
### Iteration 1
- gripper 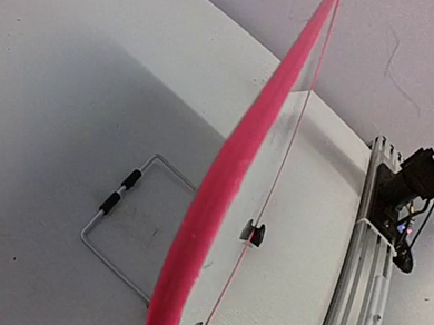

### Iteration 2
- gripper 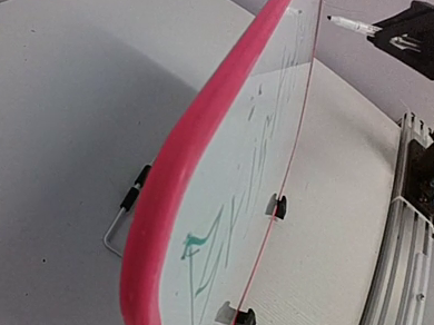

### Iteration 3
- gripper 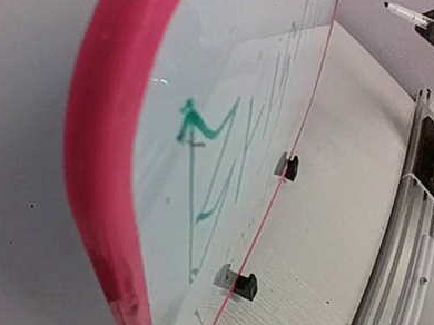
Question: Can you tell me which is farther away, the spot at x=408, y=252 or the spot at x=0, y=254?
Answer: The spot at x=408, y=252 is the more distant one.

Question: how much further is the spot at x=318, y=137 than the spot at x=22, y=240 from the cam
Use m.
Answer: Just about 0.240 meters.

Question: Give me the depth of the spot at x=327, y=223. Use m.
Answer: It's roughly 0.441 meters from the lens.

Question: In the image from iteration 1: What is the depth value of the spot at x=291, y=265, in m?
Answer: About 0.491 meters.

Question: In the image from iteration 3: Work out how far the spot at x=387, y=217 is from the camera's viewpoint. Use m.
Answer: About 0.506 meters.

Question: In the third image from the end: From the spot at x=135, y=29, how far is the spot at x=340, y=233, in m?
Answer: Looks like 0.480 meters.

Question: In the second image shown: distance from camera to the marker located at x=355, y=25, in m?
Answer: The depth is 0.316 meters.

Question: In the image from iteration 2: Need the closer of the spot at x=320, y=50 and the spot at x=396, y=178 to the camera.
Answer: The spot at x=396, y=178 is closer.

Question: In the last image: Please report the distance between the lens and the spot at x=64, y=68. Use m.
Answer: The spot at x=64, y=68 sits about 0.371 meters away.

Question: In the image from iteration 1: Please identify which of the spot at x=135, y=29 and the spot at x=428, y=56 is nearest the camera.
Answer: the spot at x=135, y=29

